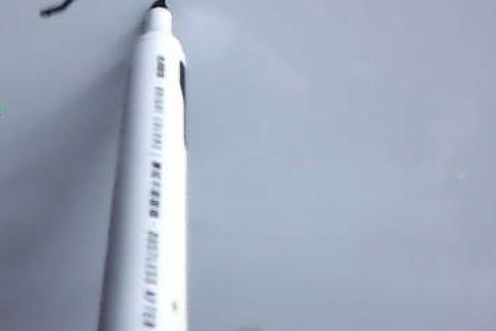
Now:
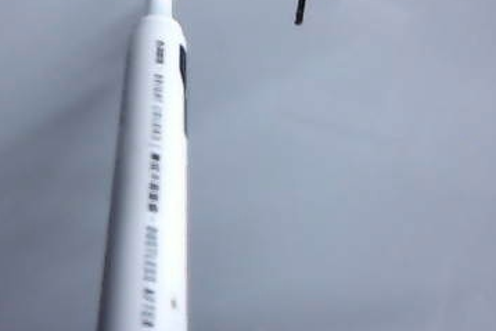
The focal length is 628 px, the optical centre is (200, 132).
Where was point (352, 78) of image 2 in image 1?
hidden
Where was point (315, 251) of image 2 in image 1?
out of view
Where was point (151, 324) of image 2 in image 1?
moved
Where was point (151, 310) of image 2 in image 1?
moved
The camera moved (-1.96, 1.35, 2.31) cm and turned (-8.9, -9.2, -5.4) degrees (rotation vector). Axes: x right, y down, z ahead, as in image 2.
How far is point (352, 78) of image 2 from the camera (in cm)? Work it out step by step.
Same point in image 1: hidden, so can't triangulate
Depth by eye ≈ 17.5 cm
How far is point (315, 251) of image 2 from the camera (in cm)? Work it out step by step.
Same point in image 1: out of view, so can't triangulate
Depth by eye ≈ 20.4 cm
